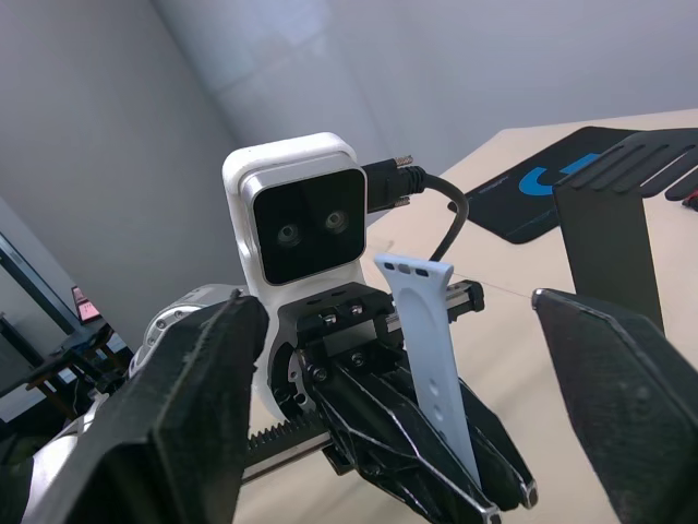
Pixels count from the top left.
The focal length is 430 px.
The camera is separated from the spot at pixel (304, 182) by 5.6 in.
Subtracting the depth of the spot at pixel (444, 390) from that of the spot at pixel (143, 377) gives -1.0 in.
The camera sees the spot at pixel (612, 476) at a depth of 2.9 in.
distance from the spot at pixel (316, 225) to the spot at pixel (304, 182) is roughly 0.7 in
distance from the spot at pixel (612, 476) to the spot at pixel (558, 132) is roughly 28.9 in
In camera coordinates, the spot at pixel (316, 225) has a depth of 6.1 in.
